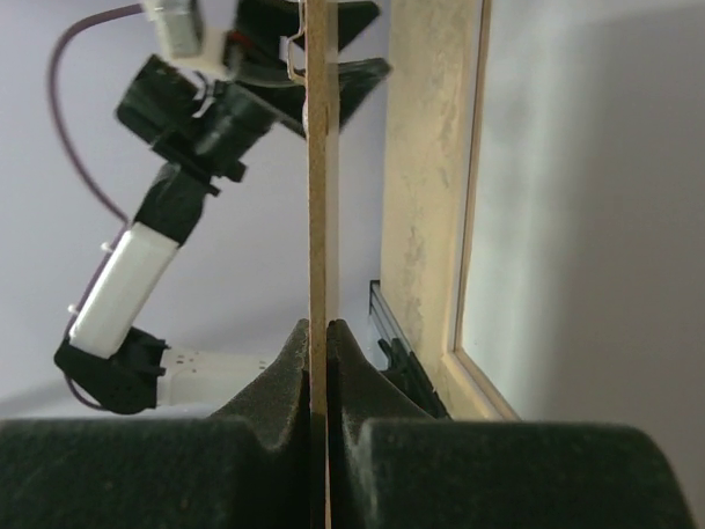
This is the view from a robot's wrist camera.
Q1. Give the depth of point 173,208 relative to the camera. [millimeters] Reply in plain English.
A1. In camera coordinates, point 173,208 has a depth of 493 mm.

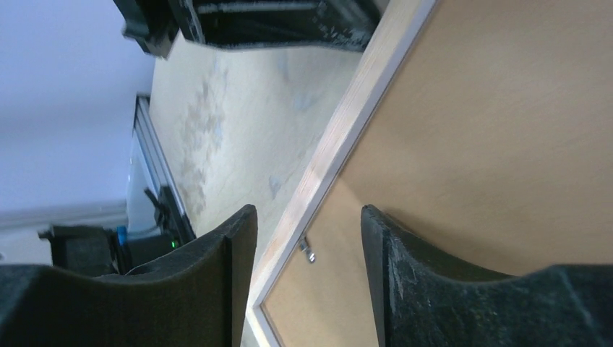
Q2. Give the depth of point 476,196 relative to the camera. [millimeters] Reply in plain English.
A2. In camera coordinates, point 476,196 has a depth of 119 mm.

